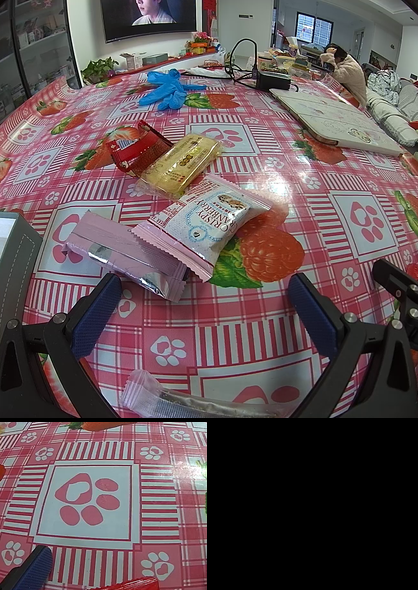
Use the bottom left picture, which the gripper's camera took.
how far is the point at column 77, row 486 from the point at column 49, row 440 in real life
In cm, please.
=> Roughly 7.1cm in a straight line.
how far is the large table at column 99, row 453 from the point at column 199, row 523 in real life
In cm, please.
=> Roughly 9.8cm in a straight line.
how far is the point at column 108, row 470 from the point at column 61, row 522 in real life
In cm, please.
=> Roughly 5.4cm in a straight line.
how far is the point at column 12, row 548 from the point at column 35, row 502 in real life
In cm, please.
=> Roughly 3.9cm in a straight line.
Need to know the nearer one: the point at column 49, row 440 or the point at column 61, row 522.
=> the point at column 61, row 522
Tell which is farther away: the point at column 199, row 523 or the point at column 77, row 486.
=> The farther one is the point at column 77, row 486.
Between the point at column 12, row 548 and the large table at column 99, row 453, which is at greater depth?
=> The large table at column 99, row 453 sits farther back.
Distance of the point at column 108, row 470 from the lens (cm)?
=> 14.9cm.
